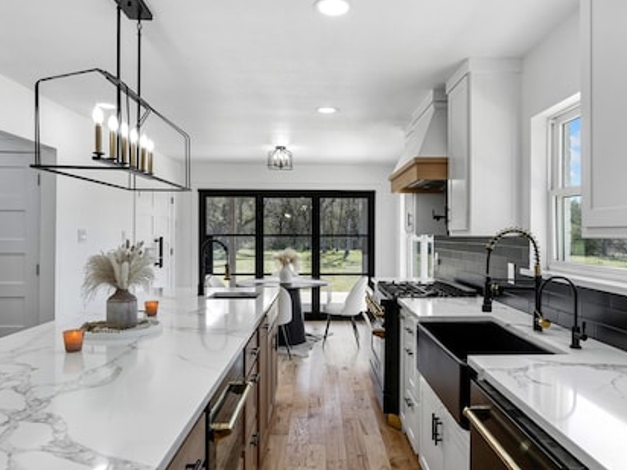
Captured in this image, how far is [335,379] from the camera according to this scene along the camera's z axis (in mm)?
4488

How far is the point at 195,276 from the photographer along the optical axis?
761 centimetres

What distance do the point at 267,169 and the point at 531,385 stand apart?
253 inches

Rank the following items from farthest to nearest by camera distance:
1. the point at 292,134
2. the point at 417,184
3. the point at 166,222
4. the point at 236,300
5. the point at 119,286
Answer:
1. the point at 166,222
2. the point at 292,134
3. the point at 417,184
4. the point at 236,300
5. the point at 119,286

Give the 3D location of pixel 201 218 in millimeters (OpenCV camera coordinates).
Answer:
(-1698, -259, 7579)

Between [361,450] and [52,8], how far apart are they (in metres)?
2.94

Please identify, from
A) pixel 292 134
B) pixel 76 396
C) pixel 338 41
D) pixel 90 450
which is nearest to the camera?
pixel 90 450

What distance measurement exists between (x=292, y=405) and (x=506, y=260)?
199 centimetres

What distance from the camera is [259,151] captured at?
6.38 m

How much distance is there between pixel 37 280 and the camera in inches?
165

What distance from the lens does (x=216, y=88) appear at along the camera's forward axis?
3.68 m

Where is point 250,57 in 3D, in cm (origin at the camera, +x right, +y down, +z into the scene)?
(-38, -108, 297)

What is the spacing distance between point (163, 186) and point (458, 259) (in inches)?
159

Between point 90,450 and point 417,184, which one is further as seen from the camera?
point 417,184

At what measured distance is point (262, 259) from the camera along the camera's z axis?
7549mm

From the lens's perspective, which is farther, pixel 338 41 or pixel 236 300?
pixel 236 300

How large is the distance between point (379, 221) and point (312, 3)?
5.44m

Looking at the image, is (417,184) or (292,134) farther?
(292,134)

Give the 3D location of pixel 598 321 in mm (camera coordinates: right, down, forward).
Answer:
(1190, 361, 1942)

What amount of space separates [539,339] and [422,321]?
681mm

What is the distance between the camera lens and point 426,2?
220 cm

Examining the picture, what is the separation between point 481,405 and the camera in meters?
1.53

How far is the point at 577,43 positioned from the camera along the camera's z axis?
2.20 meters
